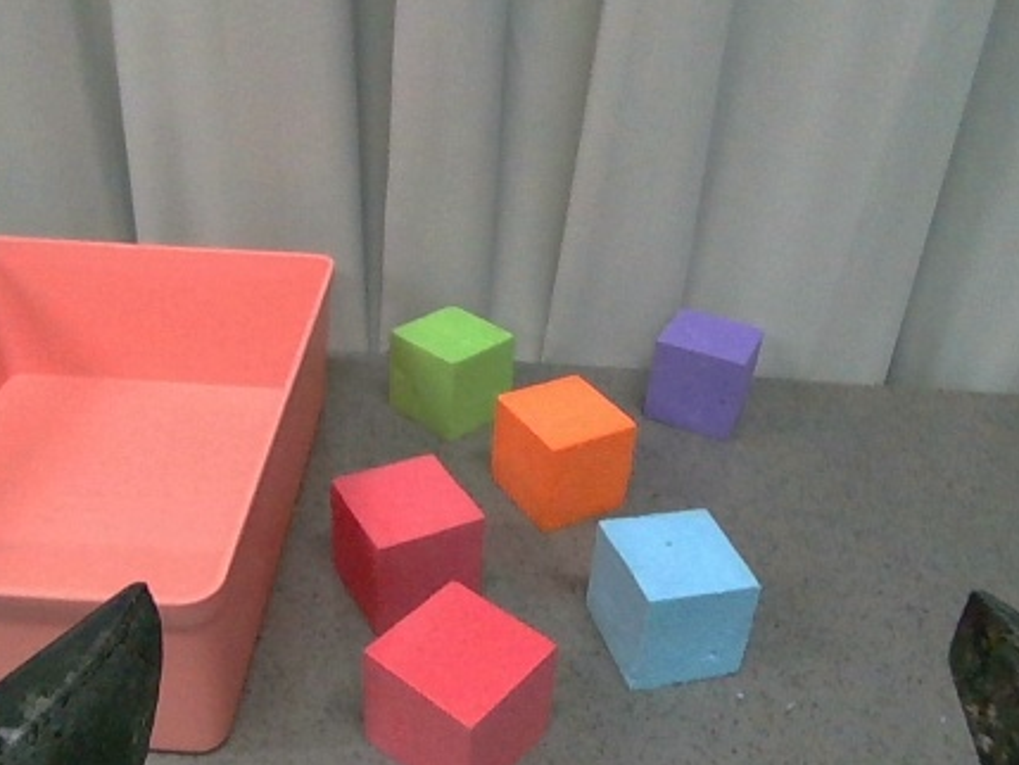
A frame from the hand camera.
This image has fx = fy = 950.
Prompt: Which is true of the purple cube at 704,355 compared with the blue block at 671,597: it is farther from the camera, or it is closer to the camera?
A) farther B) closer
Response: A

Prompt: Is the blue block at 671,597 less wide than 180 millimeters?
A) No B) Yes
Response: B

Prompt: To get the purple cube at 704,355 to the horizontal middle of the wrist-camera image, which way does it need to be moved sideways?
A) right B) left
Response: B

